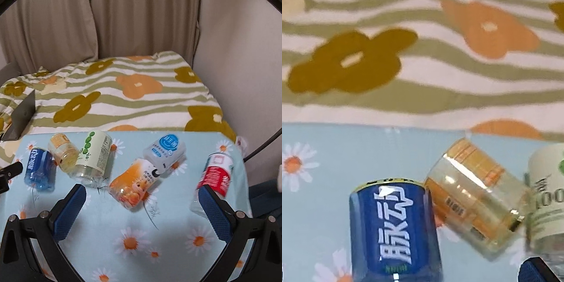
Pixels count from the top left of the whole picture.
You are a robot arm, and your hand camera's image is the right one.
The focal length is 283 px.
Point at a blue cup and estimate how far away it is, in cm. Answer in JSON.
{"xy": [394, 245], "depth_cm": 17.4}
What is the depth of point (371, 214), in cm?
18.5
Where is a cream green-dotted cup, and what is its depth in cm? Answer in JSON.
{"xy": [562, 204], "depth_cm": 19.4}
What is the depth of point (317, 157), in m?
0.27
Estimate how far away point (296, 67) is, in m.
0.60
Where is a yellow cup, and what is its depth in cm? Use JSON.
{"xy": [477, 204], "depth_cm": 19.9}
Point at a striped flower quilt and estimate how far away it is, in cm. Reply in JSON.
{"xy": [404, 48], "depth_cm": 58.7}
